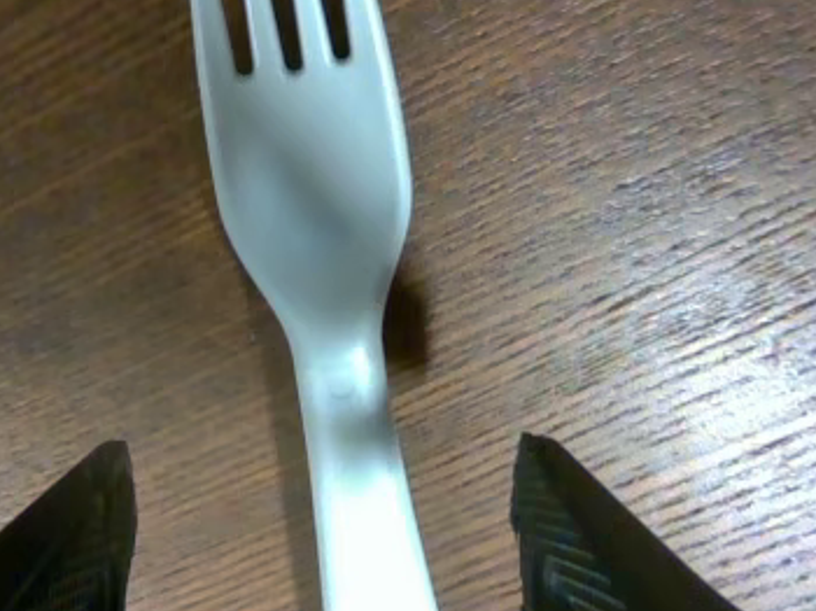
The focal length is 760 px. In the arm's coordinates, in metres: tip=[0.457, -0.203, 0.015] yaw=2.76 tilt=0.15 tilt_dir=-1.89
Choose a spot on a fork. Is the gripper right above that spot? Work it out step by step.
Fork: pixel (304, 129)
Where the gripper would land: (306, 413)
Error right in the image: about 0.000 m
Error up in the image: about 0.042 m
Image right, in the arm's axes = (cos(yaw), sin(yaw)) = (cos(2.76), sin(2.76)) = (-0.928, 0.372)
Image up, in the arm's axes = (-sin(yaw), cos(yaw)) = (-0.372, -0.928)
Move = error right * image right + error up * image up = 0.000 * (-0.928, 0.372) + 0.042 * (-0.372, -0.928) = (-0.016, -0.039) m
Goal = tip + move = (0.457, -0.203) + (-0.016, -0.039) = (0.441, -0.242) m
Length of the move = sqrt((-0.016)^2 + (-0.039)^2) = 0.042 m
Lined up (within 0.02 m)? 0.042 >= 0.02, so no
